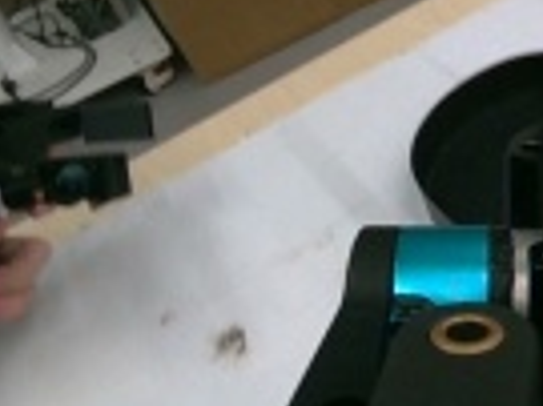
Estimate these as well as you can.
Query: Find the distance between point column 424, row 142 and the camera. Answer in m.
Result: About 0.51m from the camera.
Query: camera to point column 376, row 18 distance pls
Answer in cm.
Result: 205cm or so.
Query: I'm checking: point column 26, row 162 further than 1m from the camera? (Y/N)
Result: N
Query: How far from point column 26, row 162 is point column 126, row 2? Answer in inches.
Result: They're about 74in apart.
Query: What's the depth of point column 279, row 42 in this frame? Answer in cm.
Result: Depth: 210cm.
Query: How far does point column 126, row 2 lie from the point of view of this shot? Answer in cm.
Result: It's about 232cm away.
